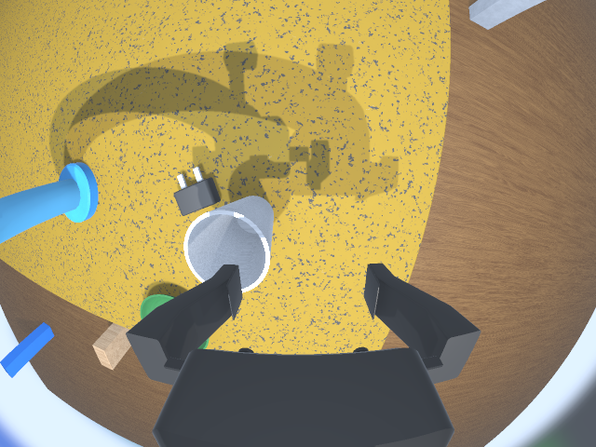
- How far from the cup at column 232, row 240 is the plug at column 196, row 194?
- roughly 6.5 cm
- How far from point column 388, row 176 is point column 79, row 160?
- roughly 43.2 cm
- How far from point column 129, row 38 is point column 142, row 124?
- roughly 13.7 cm
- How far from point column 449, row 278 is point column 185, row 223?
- roughly 142.1 cm
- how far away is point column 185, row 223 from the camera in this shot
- roughly 27.9 cm
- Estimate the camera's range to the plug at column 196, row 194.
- roughly 24.6 cm
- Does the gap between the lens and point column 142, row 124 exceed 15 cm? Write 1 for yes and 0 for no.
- 1
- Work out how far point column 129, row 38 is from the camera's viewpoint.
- roughly 20.8 cm
